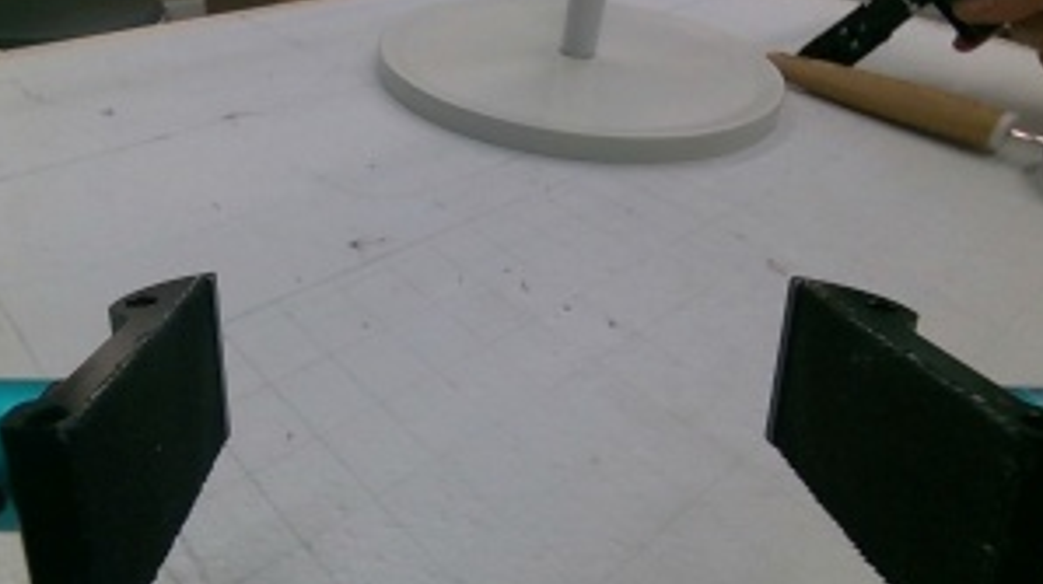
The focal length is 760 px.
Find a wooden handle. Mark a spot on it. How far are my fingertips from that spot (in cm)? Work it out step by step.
Where the fingertips would meet: pixel (492, 337), depth ≈ 11.4 cm
Wooden handle: pixel (939, 113), depth ≈ 36.9 cm
Ahead = object depth − fingertip depth = 36.9 − 11.4 = 25.5 cm
Right of the fingertips ≈ 24.1 cm
Down from the fingertips ≈ -9.2 cm
Straight-line distance = √(ahead² + right² + down²) = √(25.5² + 24.1² + (-9.2)²) = 36.3 cm
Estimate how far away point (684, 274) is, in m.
0.263
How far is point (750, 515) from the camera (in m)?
0.180
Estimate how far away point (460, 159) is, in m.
0.327
